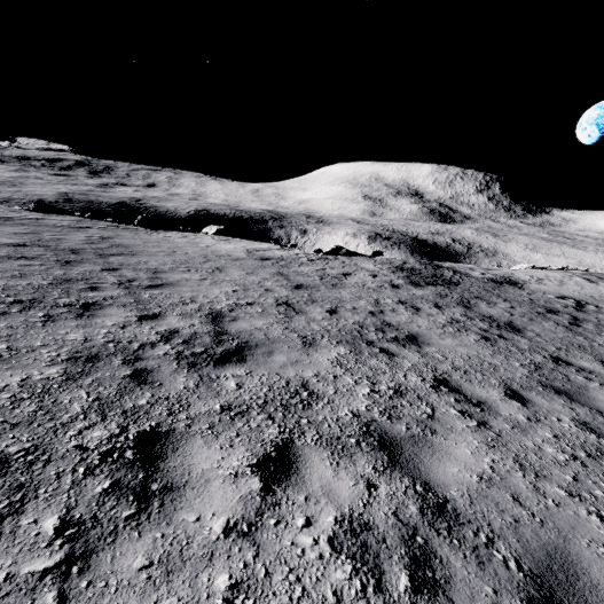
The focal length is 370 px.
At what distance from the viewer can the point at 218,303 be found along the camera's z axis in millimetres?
7684

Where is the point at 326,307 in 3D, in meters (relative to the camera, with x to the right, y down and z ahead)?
(0.57, 0.15, 8.88)

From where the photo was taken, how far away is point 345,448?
3.34 meters

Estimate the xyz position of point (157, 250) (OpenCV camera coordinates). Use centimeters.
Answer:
(-530, -187, 1322)

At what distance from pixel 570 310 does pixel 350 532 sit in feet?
47.8

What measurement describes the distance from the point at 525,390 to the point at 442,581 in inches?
176

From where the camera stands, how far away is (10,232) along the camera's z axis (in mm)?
12014

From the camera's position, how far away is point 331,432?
3.57m

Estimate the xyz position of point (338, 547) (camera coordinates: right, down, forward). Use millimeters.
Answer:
(225, 1529, 2258)

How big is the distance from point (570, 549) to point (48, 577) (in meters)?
3.29

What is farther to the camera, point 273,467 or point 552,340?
point 552,340

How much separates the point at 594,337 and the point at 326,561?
11.2 metres

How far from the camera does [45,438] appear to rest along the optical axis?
2705 millimetres

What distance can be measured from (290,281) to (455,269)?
12690 mm

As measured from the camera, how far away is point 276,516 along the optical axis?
2.40 m

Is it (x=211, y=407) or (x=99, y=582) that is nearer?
(x=99, y=582)

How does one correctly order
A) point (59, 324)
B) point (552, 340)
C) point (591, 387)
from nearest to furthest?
1. point (59, 324)
2. point (591, 387)
3. point (552, 340)

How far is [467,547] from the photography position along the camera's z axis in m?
2.45

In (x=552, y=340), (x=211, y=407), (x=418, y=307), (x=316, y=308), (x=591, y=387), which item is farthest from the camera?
(x=418, y=307)

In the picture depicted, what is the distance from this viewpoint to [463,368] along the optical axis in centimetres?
625

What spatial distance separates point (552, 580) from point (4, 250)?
1165 cm

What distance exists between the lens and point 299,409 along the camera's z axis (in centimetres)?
391
